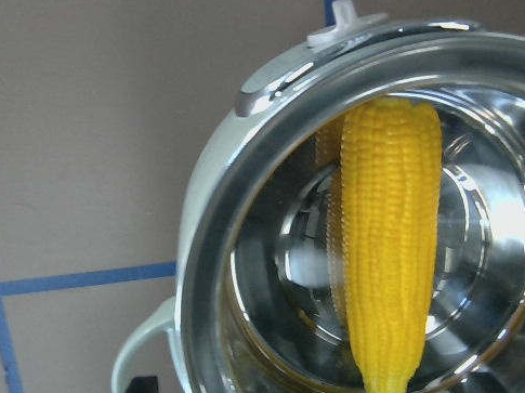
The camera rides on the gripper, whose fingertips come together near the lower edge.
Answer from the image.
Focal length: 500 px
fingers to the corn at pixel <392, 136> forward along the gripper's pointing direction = 84 millimeters
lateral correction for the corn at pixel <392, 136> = right
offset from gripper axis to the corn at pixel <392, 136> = right 46 millimeters; up 82 millimeters
